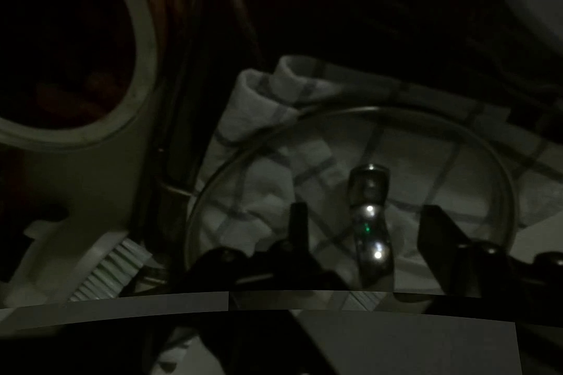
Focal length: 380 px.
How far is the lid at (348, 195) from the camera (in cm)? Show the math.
Real span ≈ 14.7 cm
Edges: (206, 184), (516, 208)
Span in the image = sqrt((516 - 206)^2 + (208 - 184)^2) = 311 px
Depth = focal length * real span / span in the image = 380 * 14.7 / 311 = 18.0 cm
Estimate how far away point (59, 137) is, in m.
0.138
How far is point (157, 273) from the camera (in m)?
0.248
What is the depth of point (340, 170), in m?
0.168
